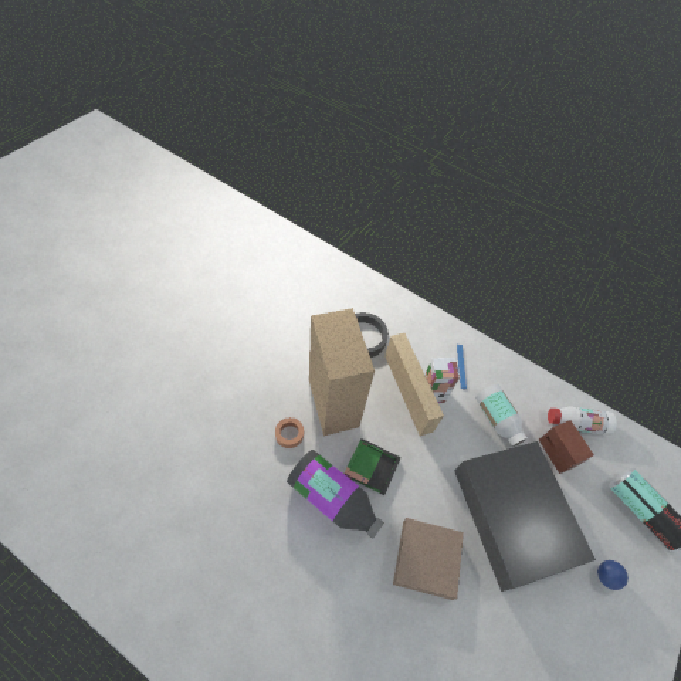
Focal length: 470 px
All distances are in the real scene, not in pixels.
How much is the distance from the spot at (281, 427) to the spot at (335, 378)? 21.7 cm
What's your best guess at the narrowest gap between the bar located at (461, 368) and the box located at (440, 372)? 3.7 cm
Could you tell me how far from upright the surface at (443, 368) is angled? 89 deg
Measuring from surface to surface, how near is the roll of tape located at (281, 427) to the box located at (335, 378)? 3.2 cm
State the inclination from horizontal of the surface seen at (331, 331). 0 deg
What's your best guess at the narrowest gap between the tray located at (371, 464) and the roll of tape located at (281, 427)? 9.1 cm
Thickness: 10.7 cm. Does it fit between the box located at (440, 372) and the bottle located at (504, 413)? no
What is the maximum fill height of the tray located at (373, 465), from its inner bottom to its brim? 0.8 cm
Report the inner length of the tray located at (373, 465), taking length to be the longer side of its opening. 6.5 cm
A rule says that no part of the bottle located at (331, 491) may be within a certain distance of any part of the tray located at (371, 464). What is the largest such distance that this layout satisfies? 1.3 cm
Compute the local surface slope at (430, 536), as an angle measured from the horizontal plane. 0 deg
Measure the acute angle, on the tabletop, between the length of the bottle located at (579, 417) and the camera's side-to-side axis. 7 deg
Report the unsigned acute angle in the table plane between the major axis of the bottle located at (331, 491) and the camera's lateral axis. 39 deg
